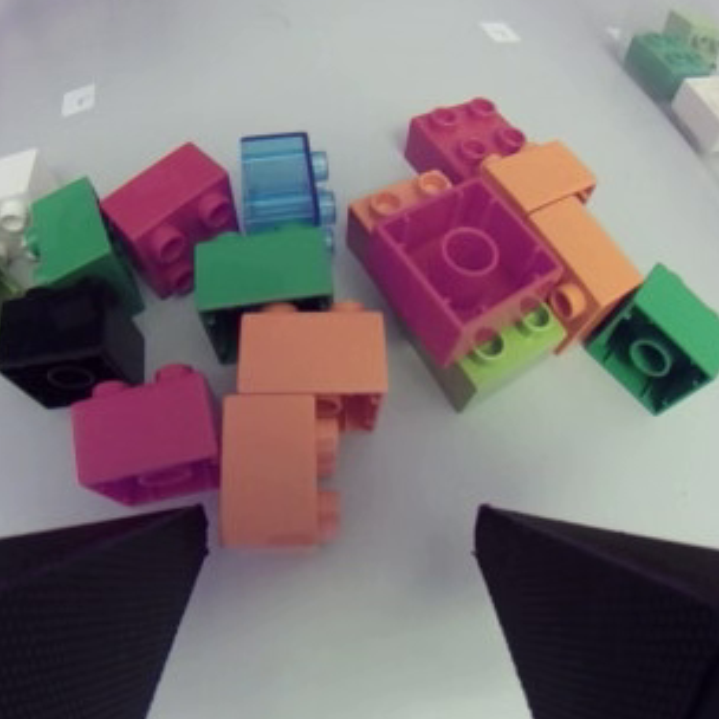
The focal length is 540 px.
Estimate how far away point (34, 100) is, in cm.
19.1
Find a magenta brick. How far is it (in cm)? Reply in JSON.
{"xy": [145, 431], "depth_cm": 10.7}
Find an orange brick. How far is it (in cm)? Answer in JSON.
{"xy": [270, 474], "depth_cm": 10.5}
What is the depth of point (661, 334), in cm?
12.9
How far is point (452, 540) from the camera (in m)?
0.131
